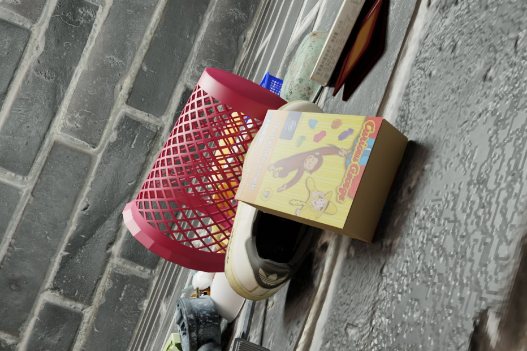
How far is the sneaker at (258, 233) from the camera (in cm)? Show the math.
Edge pixels: (306, 100), (255, 300)
True size parallel to the image plane: about 21.9 cm
Size in the image = sqrt((306 - 255)^2 + (300 - 100)^2) = 206 px
Focal length: about 520 px
Depth = focal length * true size / size in the image = 520 * 21.9 / 206 = 55.3 cm
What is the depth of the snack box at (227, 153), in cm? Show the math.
Edge pixels: (238, 112), (215, 186)
True size parallel to the image plane: about 16.6 cm
Size in the image = sqrt((238 - 215)^2 + (186 - 112)^2) = 77 px
Depth = focal length * true size / size in the image = 520 * 16.6 / 77 = 112.1 cm
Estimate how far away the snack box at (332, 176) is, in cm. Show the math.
Edge pixels: (251, 143), (392, 184)
True size parallel to the image plane: about 12.5 cm
Size in the image = sqrt((392 - 251)^2 + (184 - 143)^2) = 147 px
Depth = focal length * true size / size in the image = 520 * 12.5 / 147 = 44.2 cm
